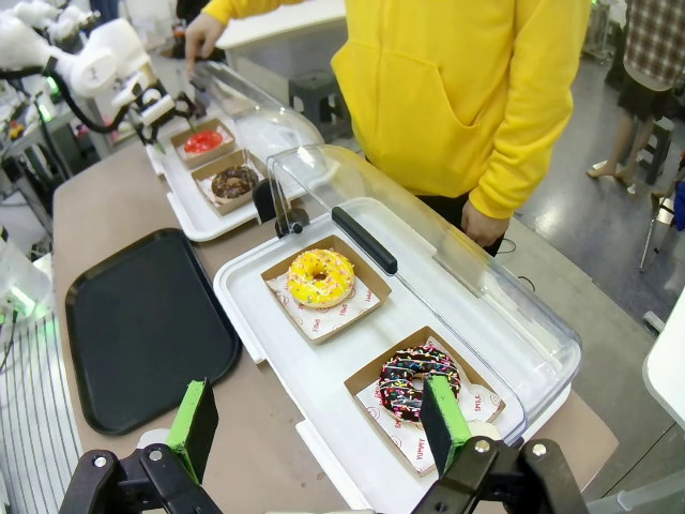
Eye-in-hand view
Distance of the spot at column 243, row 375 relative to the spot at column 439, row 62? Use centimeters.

Best guess: 50 centimeters.

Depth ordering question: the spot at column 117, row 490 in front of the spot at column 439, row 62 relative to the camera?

Yes

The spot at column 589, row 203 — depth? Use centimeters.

Roughly 189 centimeters.

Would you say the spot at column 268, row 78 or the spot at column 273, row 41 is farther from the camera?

The spot at column 268, row 78 is deeper.

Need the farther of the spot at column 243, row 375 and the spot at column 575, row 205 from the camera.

Probably the spot at column 575, row 205.

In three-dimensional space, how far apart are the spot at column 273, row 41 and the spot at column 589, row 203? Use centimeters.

Just about 188 centimeters.

